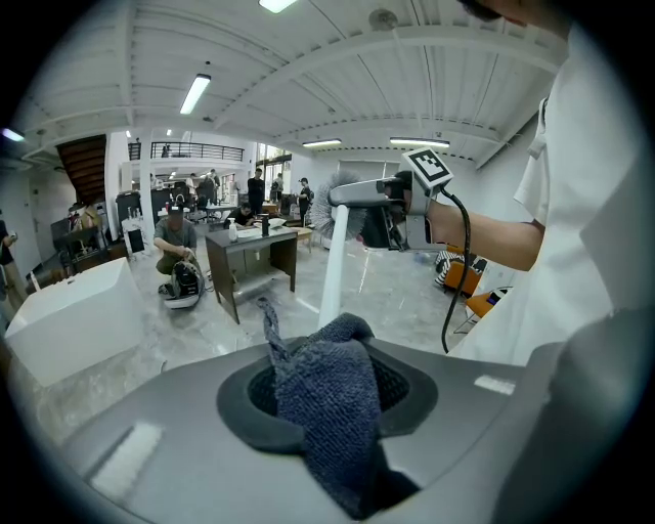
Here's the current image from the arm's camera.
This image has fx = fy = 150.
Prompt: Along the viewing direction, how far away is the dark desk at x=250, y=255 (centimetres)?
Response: 161.6 cm

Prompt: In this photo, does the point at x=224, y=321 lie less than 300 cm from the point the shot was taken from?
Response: Yep

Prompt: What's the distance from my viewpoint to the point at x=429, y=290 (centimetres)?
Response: 223.1 cm

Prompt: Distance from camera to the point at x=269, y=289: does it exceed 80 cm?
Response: Yep

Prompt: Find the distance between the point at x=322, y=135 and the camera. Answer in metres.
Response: 3.578 m

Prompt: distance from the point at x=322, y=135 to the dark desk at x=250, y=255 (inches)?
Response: 157.0 in

